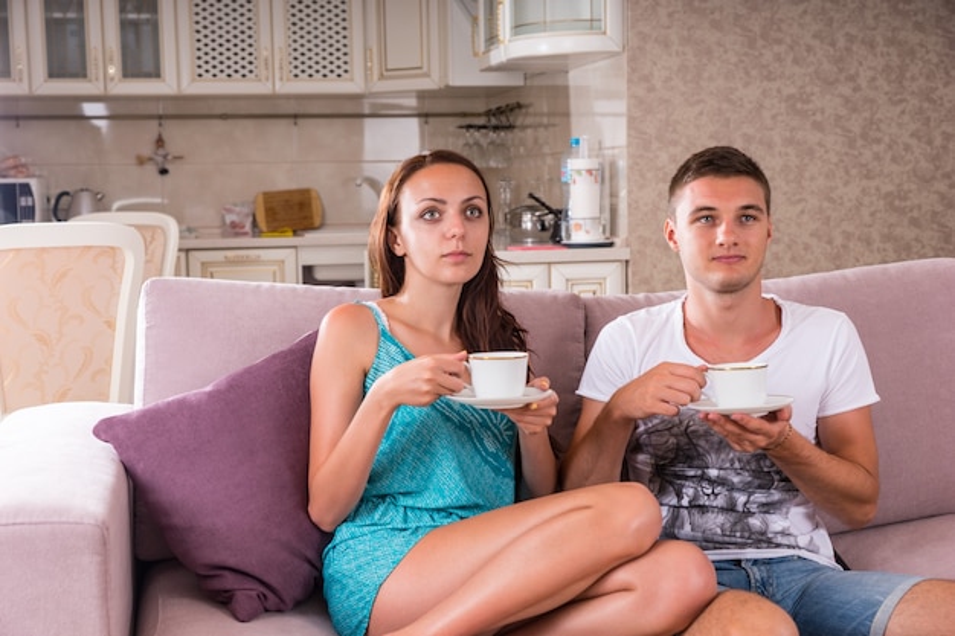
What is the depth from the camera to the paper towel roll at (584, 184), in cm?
433.6
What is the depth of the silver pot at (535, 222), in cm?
471.9
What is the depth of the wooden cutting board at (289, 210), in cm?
584.4
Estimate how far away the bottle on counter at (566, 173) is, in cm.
465.0
